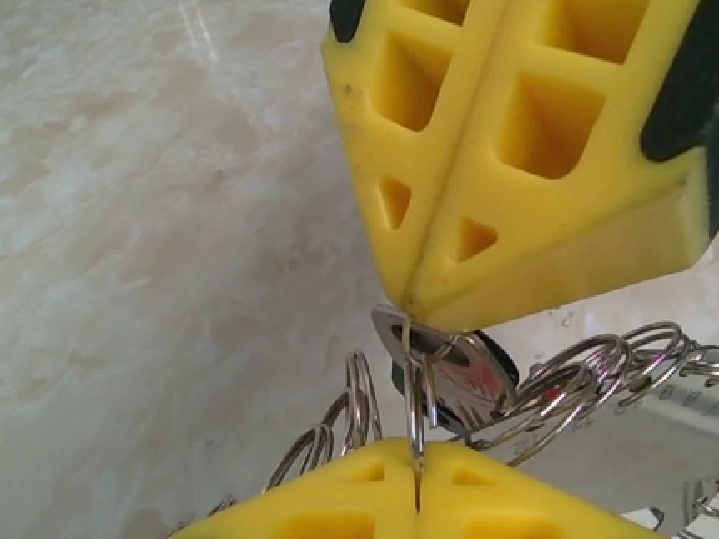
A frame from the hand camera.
Operator: the spot at <69, 376> vs the spot at <401, 35>, which is further away
1. the spot at <401, 35> 2. the spot at <69, 376>
Robot: 2
Operator: Guess how far the spot at <12, 30> is from the lens.
1. 146 mm 2. 360 mm 3. 229 mm 4. 567 mm
Robot: 4
Operator: Give me the depth of the spot at <556, 137>.
1. 76 mm 2. 107 mm
Robot: 1
Operator: Where along the depth axis is the spot at <321, 406>, counting from the camera?
1. 301 mm 2. 622 mm 3. 145 mm 4. 1287 mm
Robot: 1
Operator: depth from camera for the spot at <619, 105>
1. 97 mm 2. 63 mm
Robot: 2
